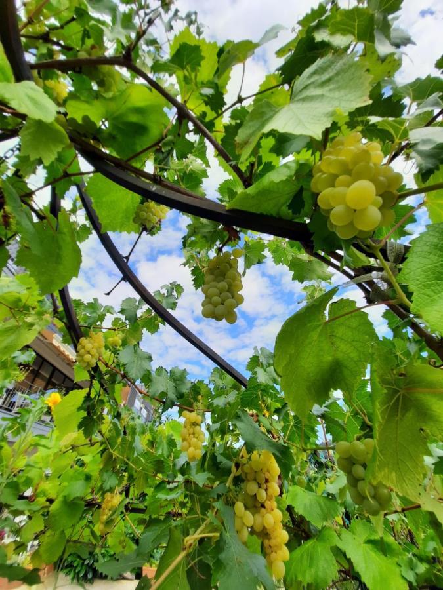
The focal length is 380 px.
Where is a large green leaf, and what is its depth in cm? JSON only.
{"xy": [310, 102], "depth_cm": 38.1}
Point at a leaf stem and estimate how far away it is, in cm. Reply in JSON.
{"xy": [391, 276], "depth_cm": 39.7}
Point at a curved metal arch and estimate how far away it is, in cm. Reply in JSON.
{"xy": [201, 205], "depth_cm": 45.5}
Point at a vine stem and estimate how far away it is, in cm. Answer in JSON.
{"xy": [155, 87], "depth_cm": 55.4}
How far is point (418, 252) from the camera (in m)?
0.38
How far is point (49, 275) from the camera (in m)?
0.73
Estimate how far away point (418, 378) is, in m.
0.42
